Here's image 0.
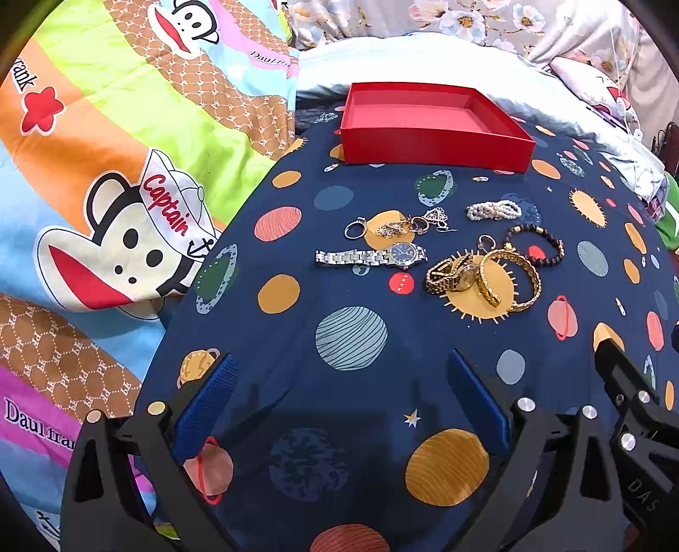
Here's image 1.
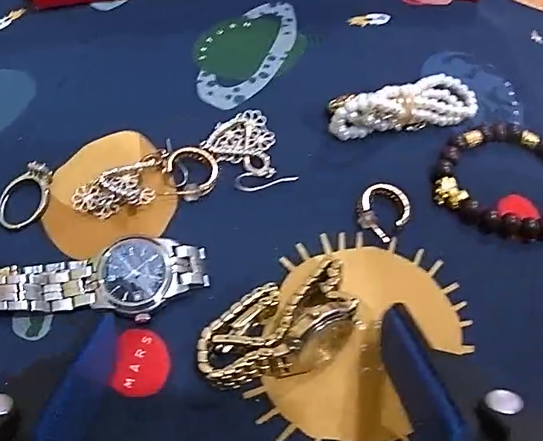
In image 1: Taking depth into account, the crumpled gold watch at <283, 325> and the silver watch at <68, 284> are 62 millimeters apart.
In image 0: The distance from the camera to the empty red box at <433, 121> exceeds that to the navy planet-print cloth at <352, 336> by 178 millimeters.
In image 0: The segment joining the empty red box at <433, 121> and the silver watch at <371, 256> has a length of 303 millimeters.
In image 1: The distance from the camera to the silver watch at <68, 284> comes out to 121 millimeters.
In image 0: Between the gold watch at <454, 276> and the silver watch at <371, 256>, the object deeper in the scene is the silver watch.
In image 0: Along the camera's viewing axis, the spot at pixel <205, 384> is 83 millimeters out.
